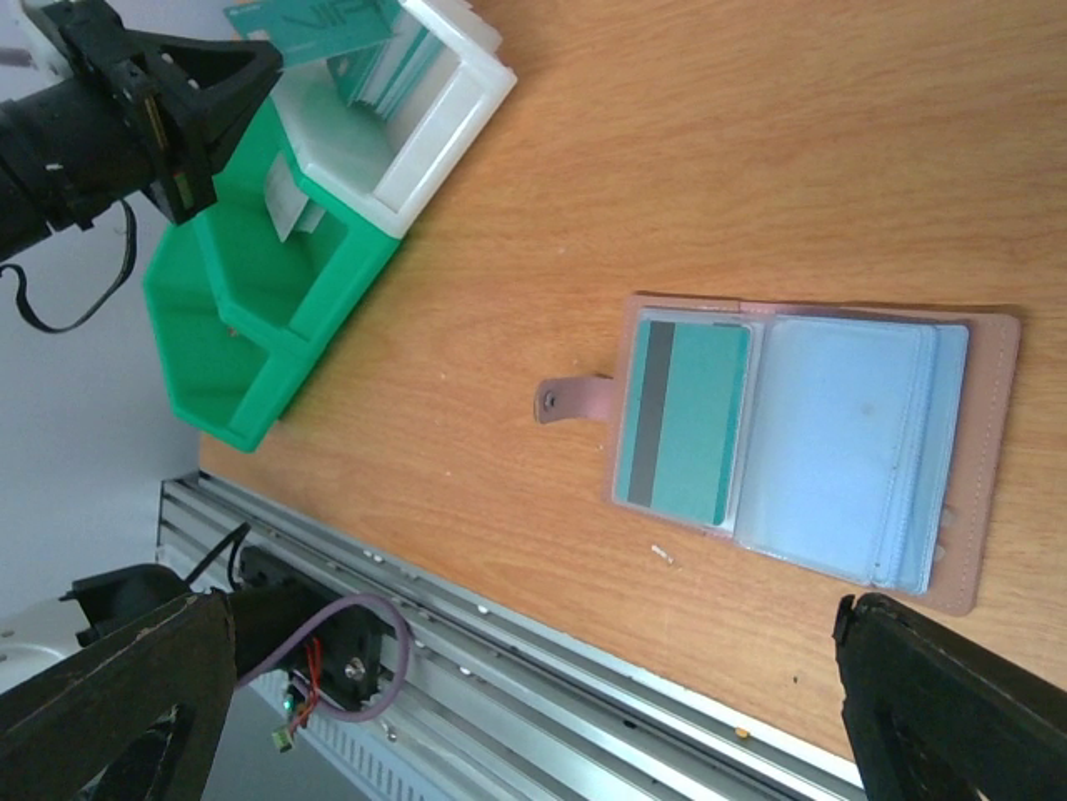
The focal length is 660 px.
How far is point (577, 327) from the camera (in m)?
0.342
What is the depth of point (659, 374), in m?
0.300
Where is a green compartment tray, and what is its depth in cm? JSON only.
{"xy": [245, 304], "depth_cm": 44.5}
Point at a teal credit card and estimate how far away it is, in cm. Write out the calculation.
Pixel: (691, 366)
Endpoints: (667, 516), (695, 323)
Size in pixels = √((695 - 667)² + (516 - 323)²) = 195 px
Actual size ≈ 8.7 cm
Depth = focal length × actual size / size in pixels = 660 × 8.7 / 195 = 29.4 cm
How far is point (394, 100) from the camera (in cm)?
44.5
